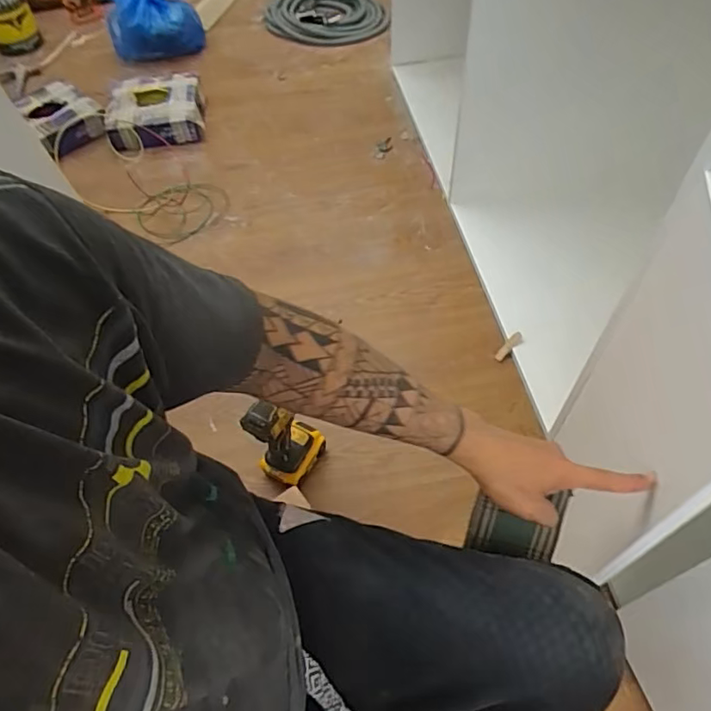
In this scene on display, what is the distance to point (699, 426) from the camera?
25.12 inches

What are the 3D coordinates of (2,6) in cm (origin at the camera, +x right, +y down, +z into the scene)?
(-105.7, -104.4, 168.9)

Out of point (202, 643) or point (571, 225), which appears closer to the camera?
point (202, 643)

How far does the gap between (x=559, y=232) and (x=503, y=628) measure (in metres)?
1.036

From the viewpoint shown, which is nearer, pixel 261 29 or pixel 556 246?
pixel 556 246

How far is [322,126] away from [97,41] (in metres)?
0.832

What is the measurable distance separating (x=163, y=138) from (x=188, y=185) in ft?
0.560

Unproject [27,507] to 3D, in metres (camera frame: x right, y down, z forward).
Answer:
(-0.130, 0.060, 0.224)

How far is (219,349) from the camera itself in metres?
0.401

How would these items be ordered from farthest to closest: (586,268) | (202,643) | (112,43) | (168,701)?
(112,43) → (586,268) → (202,643) → (168,701)

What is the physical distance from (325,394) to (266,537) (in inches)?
5.19

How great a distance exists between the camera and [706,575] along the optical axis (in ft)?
2.240

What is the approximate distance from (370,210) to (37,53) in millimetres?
1212

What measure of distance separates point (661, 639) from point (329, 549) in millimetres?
491

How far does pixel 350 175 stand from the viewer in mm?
1490

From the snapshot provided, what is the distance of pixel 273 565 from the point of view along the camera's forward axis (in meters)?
0.466

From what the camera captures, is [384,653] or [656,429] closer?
[384,653]

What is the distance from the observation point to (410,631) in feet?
1.516

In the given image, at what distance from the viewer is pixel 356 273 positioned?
1328 millimetres

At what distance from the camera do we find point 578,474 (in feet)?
1.853

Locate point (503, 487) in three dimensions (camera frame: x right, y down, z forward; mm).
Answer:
(144, 128, 548)

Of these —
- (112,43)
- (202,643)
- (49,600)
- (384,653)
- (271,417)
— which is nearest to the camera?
(49,600)

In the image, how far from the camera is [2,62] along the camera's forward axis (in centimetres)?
174.4
